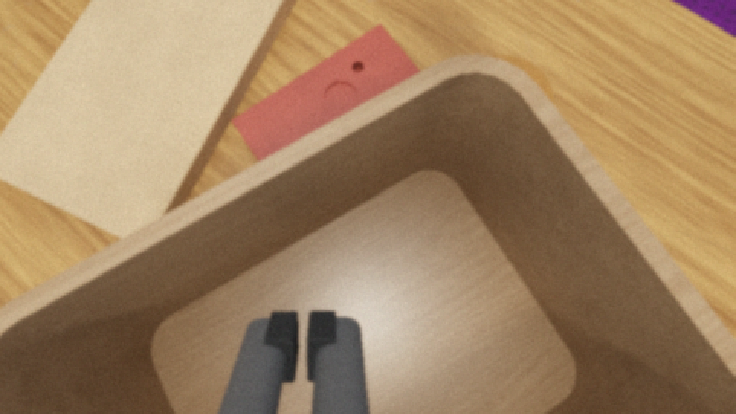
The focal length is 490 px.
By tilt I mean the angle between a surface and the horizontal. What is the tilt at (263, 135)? Approximately 0°
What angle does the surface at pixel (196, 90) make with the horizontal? Approximately 0°
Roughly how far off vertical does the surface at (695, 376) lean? Approximately 0°
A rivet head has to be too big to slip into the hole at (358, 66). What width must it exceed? Approximately 0.8 cm
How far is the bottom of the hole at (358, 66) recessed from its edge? Approximately 1.0 cm
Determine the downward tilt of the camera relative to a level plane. Approximately 79°
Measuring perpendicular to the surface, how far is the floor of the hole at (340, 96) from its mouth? Approximately 0.3 cm
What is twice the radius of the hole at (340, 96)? Approximately 2.2 cm
